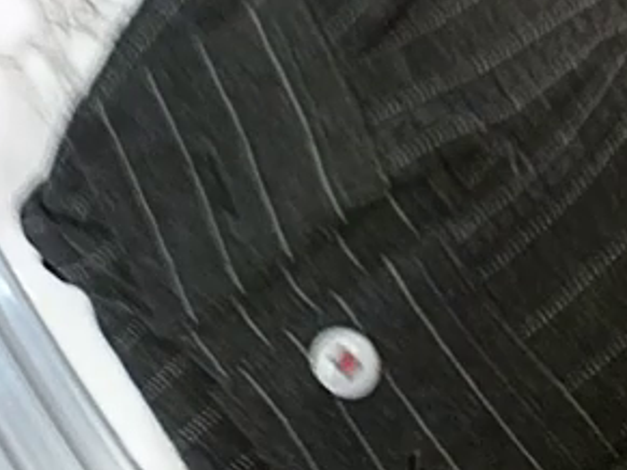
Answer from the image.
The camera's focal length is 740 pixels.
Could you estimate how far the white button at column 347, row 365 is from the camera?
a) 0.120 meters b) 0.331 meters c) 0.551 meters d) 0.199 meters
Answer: a
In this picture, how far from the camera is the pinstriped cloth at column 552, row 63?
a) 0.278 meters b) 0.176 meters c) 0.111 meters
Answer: c
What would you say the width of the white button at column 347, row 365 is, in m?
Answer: 0.013 meters
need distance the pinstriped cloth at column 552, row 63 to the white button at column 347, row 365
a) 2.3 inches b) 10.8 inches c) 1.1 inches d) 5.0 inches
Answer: a
